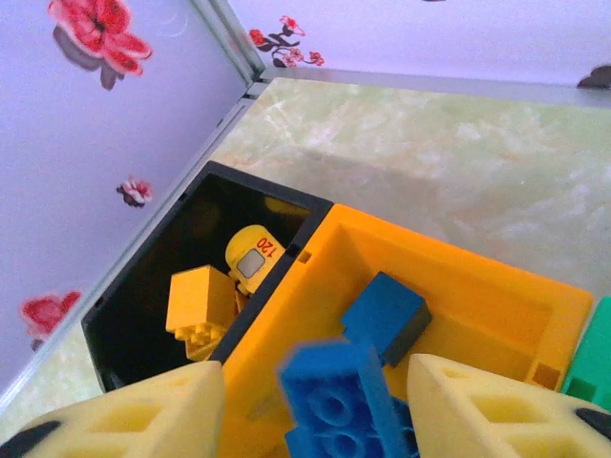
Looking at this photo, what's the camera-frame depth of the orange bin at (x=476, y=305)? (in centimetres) Close to 17.7cm.
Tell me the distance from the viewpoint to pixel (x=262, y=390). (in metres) Depth: 0.189m.
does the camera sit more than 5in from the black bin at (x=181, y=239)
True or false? true
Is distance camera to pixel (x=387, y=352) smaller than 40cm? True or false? true
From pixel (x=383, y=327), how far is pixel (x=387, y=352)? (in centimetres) It comes to 1.3cm.
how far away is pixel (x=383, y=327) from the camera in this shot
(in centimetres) Pixel (x=383, y=327) sits about 20.0cm away.
